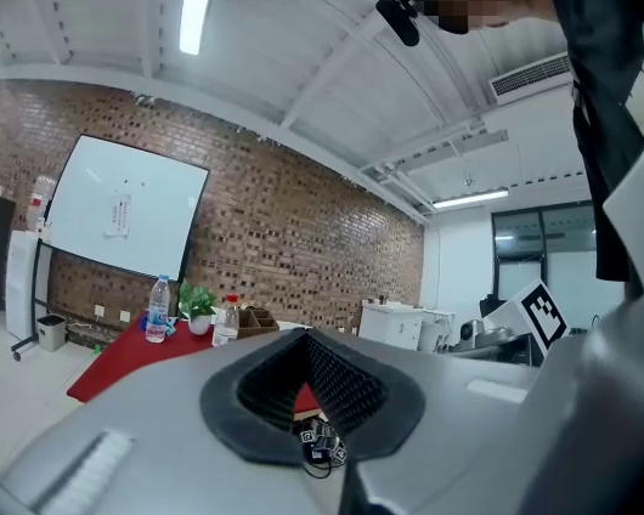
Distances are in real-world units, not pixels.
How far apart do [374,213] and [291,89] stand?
6.731 feet

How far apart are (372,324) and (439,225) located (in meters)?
2.64

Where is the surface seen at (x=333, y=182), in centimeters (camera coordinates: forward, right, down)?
(232.4, 16.4, -99.5)

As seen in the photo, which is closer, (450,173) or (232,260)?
(232,260)

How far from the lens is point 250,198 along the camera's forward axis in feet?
5.56

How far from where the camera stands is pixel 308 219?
2086mm

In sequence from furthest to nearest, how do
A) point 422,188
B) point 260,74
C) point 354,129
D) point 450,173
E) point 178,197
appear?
point 422,188 > point 450,173 > point 354,129 > point 260,74 > point 178,197

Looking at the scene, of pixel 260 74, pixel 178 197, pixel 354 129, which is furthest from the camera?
pixel 354 129

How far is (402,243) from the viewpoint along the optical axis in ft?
10.56

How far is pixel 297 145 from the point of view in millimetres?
1977

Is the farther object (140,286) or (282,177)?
(282,177)

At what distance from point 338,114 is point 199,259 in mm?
2184

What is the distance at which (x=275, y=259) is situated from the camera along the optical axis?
1850 millimetres

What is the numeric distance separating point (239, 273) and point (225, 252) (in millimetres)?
250

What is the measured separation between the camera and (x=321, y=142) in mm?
2314

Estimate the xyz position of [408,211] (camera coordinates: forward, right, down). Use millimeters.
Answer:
(3267, 1656, -840)

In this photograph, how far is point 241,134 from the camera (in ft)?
5.27

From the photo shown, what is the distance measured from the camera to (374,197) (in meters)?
2.80

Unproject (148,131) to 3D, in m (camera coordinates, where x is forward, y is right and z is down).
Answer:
(1.049, -1.611, -1.160)

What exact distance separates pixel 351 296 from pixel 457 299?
7.477 ft

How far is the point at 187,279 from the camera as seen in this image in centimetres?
136.9

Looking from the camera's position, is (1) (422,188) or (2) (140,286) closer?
(2) (140,286)

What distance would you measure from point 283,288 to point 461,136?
2890mm
